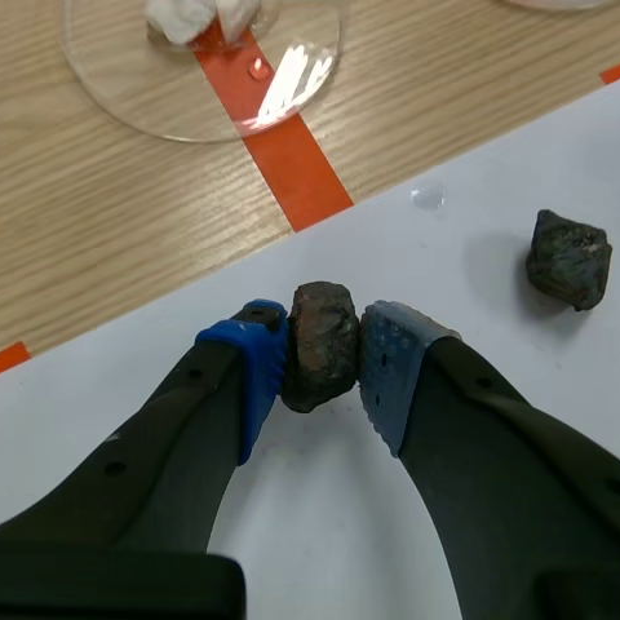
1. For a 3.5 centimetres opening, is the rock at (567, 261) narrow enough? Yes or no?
yes
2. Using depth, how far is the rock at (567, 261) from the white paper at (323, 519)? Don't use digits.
nine centimetres
